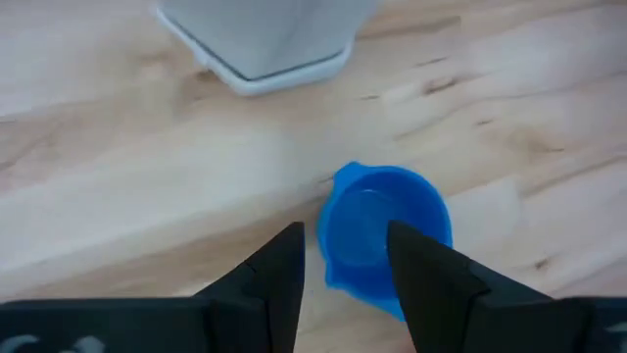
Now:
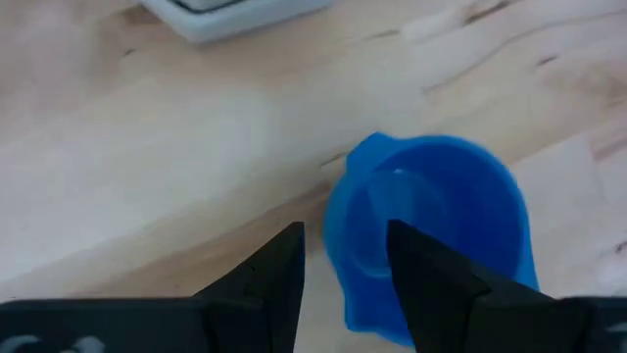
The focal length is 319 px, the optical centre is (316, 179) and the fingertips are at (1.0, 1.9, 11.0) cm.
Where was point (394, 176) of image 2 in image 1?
[365, 193]
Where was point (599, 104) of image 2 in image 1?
[523, 157]
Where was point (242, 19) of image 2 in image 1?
[276, 84]
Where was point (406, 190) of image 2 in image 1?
[373, 204]
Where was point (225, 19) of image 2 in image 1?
[265, 84]
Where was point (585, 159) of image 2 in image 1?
[512, 196]
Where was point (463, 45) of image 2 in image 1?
[423, 108]
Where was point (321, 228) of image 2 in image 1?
[315, 226]
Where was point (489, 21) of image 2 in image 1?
[443, 93]
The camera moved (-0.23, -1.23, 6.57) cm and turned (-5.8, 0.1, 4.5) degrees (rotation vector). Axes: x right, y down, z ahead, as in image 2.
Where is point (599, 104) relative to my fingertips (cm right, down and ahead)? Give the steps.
In image 1: (523, 157)
Lens distortion: small
With the camera's turn undone = (523, 157) rotated by (5.8, -0.1, -4.5) degrees = (522, 108)
Shift in x = 522 - 599 = -77 px
Pixels from centre = 522 - 316 = 206 px
Depth = (focal length * move right - pixels from centre * move ahead) / shift = (319 * (-0.23) - 206 * 6.57) / (-77) = (-73.37 - 1353.42) / (-77) = -1426.79 / (-77) = 18.5 cm
Right of the camera: about 16.7 cm
Down from the camera: about -4.4 cm
From the fingertips = (right, down, depth) - fingertips = (16.7, -4.4, 18.5) - (1.0, 1.9, 11.0) = (15.7, -6.3, 7.5) cm
Between the fingers? no
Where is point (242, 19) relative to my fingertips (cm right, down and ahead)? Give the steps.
In image 1: (276, 84)
Lens distortion: small
With the camera's turn undone = (276, 84) rotated by (5.8, -0.1, -4.5) degrees = (265, 51)
Shift in y = 51 - 19 = 32 px
Pixels from centre = 51 - 179 = -128 px
Depth = (focal length * move down - pixels from centre * move ahead) / shift = (319 * (-1.23) - (-128) * 6.57) / 32 = (-392.37 - (-840.96)) / 32 = 448.59 / 32 = 14.0 cm
Right of the camera = (x - centre x) * depth / focal length = (242 - 316) * 14.0 / 319 = -3.2 cm
Down from the camera = (y - centre y) * depth / focal length = (19 - 179) * 14.0 / 319 = -7.0 cm
From the fingertips = (right, down, depth) - fingertips = (-3.2, -7.0, 14.0) - (1.0, 1.9, 11.0) = (-4.2, -8.9, 3.0) cm
Between the fingers? no
